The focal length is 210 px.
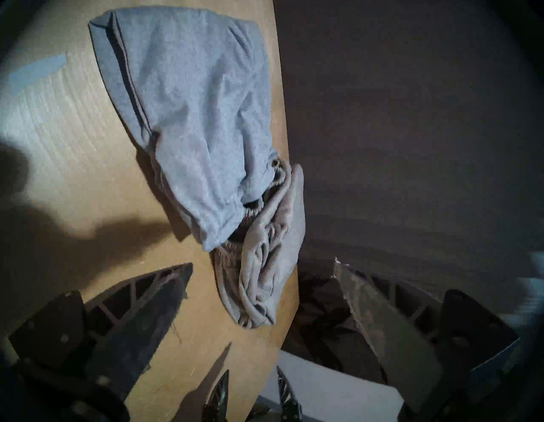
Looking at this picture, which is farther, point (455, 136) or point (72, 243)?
point (455, 136)

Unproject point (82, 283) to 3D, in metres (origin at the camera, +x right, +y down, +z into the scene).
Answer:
(-0.140, 0.056, 0.132)

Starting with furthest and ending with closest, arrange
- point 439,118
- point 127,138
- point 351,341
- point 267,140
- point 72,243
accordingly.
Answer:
1. point 351,341
2. point 439,118
3. point 267,140
4. point 127,138
5. point 72,243

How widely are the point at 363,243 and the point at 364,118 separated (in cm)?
65.2

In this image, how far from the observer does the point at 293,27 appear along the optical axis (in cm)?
69.1

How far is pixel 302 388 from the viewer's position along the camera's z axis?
0.728 m

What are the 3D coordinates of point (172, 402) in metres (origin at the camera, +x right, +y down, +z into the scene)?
(-0.132, 0.268, 0.232)

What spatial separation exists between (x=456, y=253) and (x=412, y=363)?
1.240 m

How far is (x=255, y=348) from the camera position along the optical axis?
0.470 m

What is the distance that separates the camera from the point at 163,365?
214 millimetres

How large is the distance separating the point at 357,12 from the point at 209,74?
2.528 feet

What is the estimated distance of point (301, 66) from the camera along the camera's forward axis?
0.767 m

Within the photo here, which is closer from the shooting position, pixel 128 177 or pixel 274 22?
pixel 128 177

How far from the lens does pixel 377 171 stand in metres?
0.871

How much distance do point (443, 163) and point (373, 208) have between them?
357 millimetres

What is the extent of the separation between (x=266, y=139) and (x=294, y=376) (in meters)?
0.933

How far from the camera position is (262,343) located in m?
0.510

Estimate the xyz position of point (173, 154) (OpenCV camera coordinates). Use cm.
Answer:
(-6.9, -4.0, 14.7)

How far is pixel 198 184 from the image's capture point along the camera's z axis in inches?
6.66

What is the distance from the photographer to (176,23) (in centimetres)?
13.4

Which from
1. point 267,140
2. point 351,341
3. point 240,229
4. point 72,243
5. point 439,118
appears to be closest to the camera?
point 72,243

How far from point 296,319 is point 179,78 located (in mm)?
1442

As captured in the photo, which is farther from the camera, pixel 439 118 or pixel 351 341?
pixel 351 341
